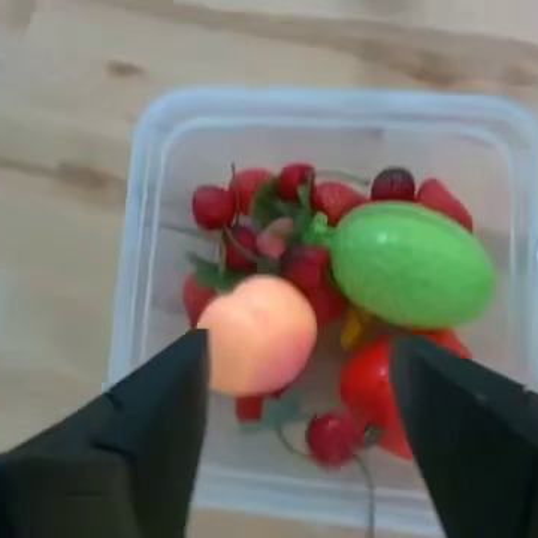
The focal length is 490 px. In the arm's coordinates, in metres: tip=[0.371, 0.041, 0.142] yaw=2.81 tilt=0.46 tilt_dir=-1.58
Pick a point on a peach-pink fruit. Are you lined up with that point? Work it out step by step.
Peach-pink fruit: at (257, 335)
Going straight down, the gripper lands at: (330, 326)
Offset right in the picture ≈ -0.029 m
Offset up in the picture ≈ -0.002 m
Picture right, in the arm's axes = (cos(yaw), sin(yaw)) = (cos(2.81), sin(2.81)) = (-0.946, 0.326)
Picture up, in the arm's axes = (-sin(yaw), cos(yaw)) = (-0.326, -0.946)
Move = offset right × picture right + offset up × picture up = -0.029 × (-0.946, 0.326) + (-0.002) × (-0.326, -0.946) = (0.028, -0.008) m
Target = tip + move = (0.371, 0.041) + (0.028, -0.008) = (0.399, 0.033) m
Distance to move = √(0.028² + (-0.008)²) = 0.029 m
Lined up (within 0.02 m)? 0.029 ≥ 0.02, so no
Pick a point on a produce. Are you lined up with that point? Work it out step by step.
Produce: at (410, 268)
Going straight down, the gripper lands at: (330, 326)
Offset right in the picture ≈ 0.034 m
Offset up in the picture ≈ 0.024 m
Picture right, in the arm's axes = (cos(yaw), sin(yaw)) = (cos(2.81), sin(2.81)) = (-0.946, 0.326)
Picture up, in the arm's axes = (-sin(yaw), cos(yaw)) = (-0.326, -0.946)
Move = offset right × picture right + offset up × picture up = 0.034 × (-0.946, 0.326) + 0.024 × (-0.326, -0.946) = (-0.040, -0.012) m
Target = tip + move = (0.371, 0.041) + (-0.040, -0.012) = (0.331, 0.029) m
Distance to move = √((-0.040)² + (-0.012)²) = 0.042 m
Lined up (within 0.02 m)? 0.042 ≥ 0.02, so no
